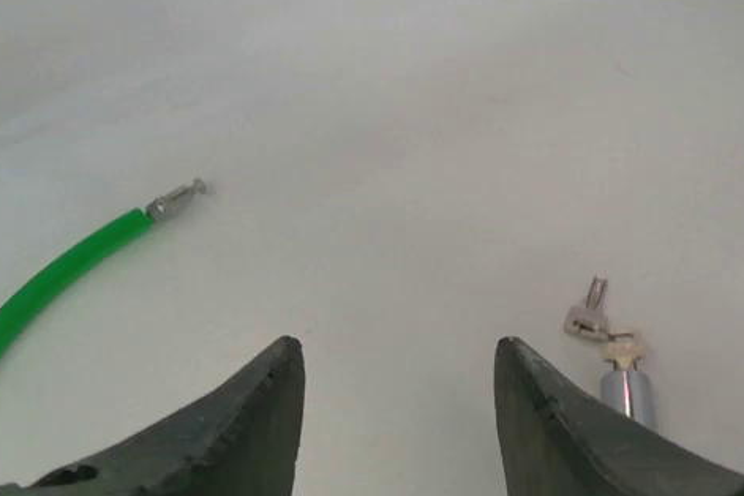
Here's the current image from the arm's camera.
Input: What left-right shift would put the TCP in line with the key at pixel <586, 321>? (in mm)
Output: Right: 90 mm.
